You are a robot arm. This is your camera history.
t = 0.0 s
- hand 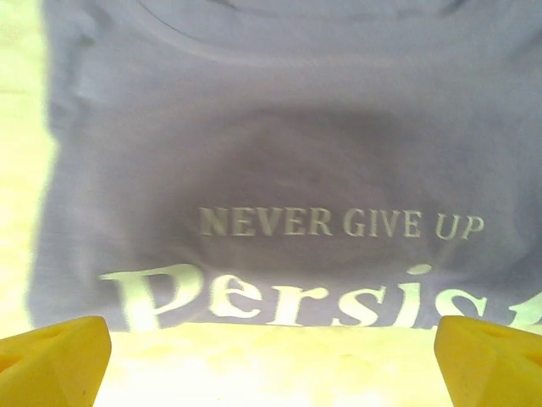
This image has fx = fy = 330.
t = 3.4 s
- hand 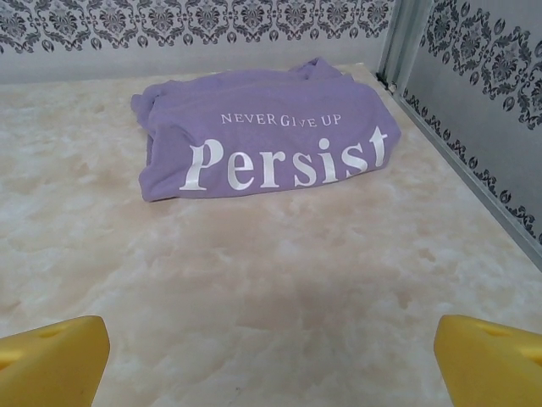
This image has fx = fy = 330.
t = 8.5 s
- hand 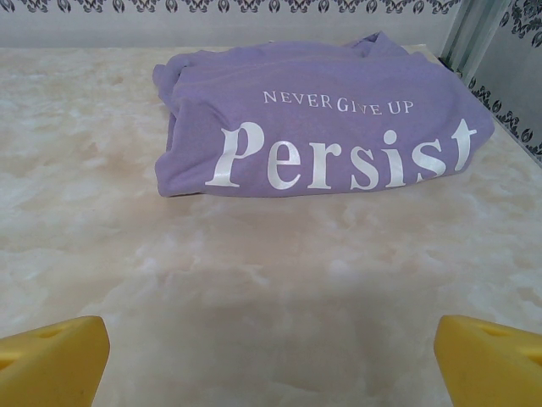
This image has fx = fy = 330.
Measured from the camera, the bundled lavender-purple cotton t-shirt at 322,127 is 232 mm away.
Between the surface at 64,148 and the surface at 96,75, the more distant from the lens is the surface at 96,75.
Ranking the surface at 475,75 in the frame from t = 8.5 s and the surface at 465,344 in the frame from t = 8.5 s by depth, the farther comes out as the surface at 475,75 in the frame from t = 8.5 s.
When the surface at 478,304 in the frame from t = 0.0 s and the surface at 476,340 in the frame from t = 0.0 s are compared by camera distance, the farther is the surface at 478,304 in the frame from t = 0.0 s.
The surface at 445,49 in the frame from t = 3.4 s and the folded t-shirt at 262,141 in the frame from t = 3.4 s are 302 mm apart.
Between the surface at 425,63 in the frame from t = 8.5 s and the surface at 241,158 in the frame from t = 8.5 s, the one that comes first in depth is the surface at 241,158 in the frame from t = 8.5 s.
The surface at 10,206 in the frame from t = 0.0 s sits 181 mm from the camera.
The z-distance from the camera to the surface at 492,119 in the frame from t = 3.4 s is 367 mm.
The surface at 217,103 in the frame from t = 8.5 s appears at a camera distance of 231 mm.
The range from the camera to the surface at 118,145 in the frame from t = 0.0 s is 183 mm.
